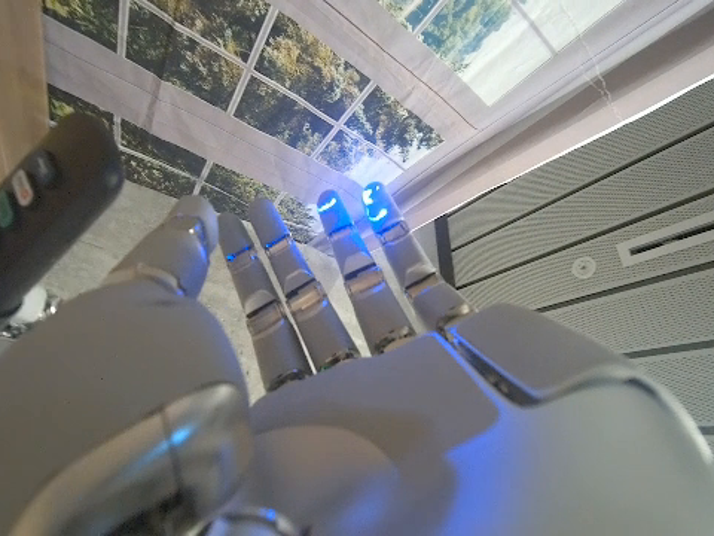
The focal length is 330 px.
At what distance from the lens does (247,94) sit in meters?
0.645

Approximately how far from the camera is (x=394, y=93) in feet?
2.081

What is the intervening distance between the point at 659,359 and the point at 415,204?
0.847 meters

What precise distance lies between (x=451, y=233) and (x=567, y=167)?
538 mm

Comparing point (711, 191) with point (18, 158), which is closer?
point (18, 158)

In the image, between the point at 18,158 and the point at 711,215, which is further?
the point at 711,215

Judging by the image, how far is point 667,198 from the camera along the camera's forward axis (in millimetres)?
1098

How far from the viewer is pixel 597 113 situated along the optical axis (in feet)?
2.054

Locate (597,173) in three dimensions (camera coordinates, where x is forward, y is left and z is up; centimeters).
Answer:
(125.9, -85.5, 31.0)

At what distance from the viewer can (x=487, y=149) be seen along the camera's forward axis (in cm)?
73.6

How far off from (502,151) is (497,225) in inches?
33.95

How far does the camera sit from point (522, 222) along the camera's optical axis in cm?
144.0

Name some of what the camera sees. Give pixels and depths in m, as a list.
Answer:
- remote [3,240]: 0.109 m

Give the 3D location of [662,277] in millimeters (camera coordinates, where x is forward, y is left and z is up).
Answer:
(1069, -918, -28)

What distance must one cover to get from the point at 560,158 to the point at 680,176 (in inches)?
14.50

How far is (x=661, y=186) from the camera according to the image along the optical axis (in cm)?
111.3

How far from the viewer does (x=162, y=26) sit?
0.538 metres

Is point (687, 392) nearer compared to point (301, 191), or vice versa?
point (301, 191)
